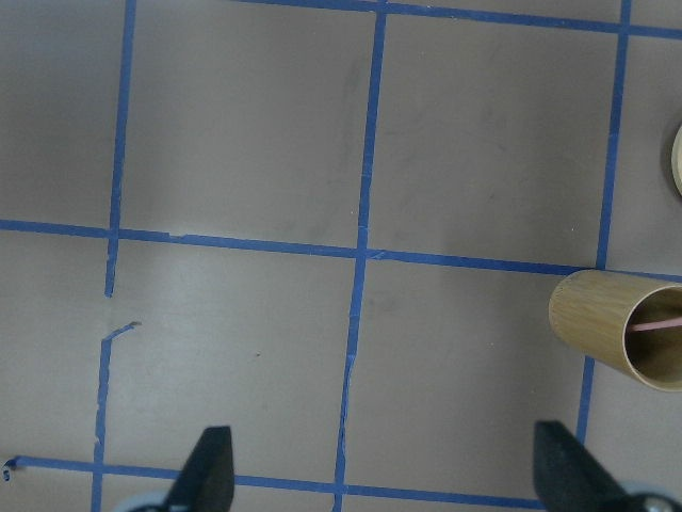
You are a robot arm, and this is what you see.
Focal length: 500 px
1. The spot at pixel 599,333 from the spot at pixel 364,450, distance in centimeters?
25.0 cm
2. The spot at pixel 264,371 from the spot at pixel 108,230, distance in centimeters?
20.9 cm
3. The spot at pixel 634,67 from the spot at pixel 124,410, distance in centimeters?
61.1 cm
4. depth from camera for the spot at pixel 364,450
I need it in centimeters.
50.2 cm
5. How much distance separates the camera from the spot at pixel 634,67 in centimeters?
48.3 cm
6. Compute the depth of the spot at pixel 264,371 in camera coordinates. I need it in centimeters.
49.8 cm
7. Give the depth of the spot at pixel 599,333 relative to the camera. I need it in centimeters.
40.0 cm
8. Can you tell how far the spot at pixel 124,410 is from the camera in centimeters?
50.1 cm
